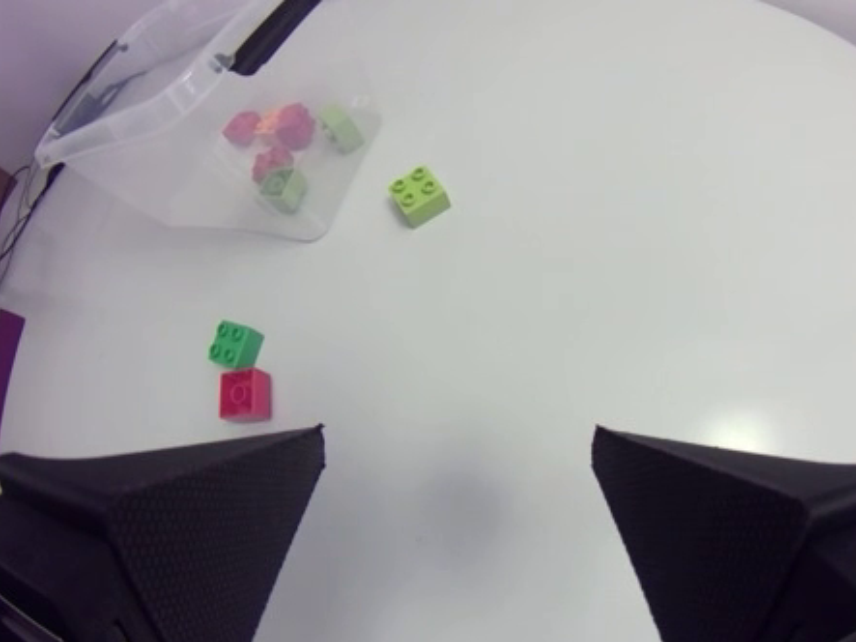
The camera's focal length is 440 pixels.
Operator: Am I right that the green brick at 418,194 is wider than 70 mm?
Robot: no
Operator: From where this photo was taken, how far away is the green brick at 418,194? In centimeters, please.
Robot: Its depth is about 28.9 cm.
